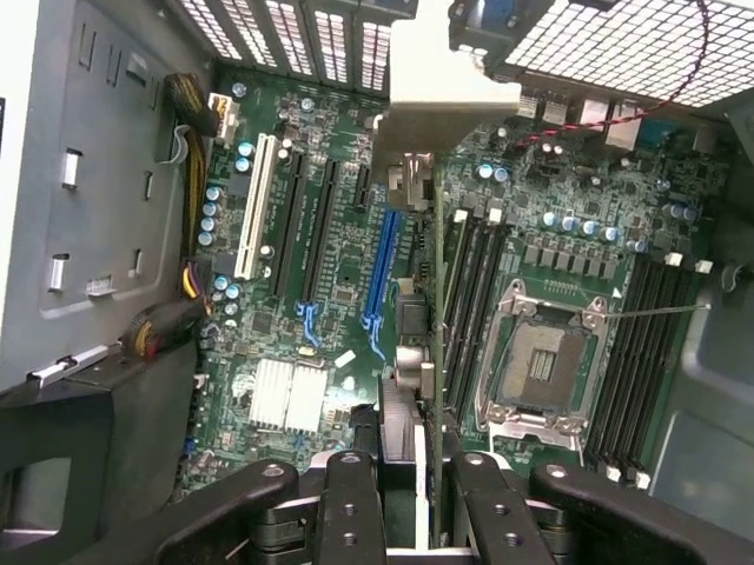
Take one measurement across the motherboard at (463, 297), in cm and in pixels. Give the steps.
True span: about 30.5 cm
Edges: (214, 279), (687, 315)
Apparent span = sqrt((687 - 214)^2 + (315 - 279)^2) = 474 px
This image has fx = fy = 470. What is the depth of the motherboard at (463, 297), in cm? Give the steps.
Distance from the camera = focal length * true span / apparent span = 470 * 30.5 / 474 = 30.2 cm
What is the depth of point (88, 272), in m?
0.190
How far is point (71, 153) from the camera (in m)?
0.164
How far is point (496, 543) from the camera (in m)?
0.075
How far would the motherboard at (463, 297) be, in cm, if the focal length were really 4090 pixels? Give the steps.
Distance from the camera = focal length * true span / apparent span = 4090 * 30.5 / 474 = 263.2 cm
